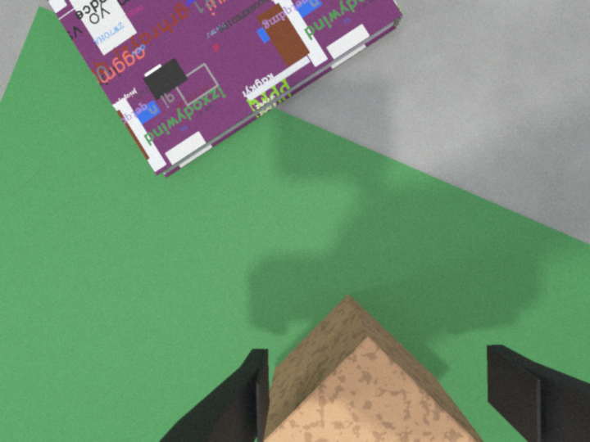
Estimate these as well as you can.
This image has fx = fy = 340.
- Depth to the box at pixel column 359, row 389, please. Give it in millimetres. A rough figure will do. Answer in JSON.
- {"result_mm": 131}
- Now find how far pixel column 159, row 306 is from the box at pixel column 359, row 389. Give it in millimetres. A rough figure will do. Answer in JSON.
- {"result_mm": 134}
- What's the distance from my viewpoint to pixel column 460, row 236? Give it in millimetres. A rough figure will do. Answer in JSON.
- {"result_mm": 198}
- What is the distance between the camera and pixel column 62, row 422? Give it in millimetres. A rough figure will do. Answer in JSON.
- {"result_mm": 213}
